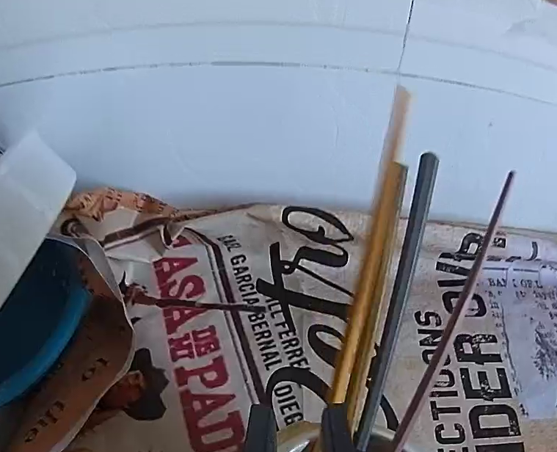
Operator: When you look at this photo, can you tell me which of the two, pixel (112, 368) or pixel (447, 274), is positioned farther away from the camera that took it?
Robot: pixel (447, 274)
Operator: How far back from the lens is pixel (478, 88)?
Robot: ~11.5 inches
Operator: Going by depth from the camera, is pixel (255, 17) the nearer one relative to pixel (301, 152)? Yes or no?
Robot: yes
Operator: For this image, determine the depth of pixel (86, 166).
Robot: ~13.2 inches
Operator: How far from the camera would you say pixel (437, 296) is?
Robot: ~14.2 inches
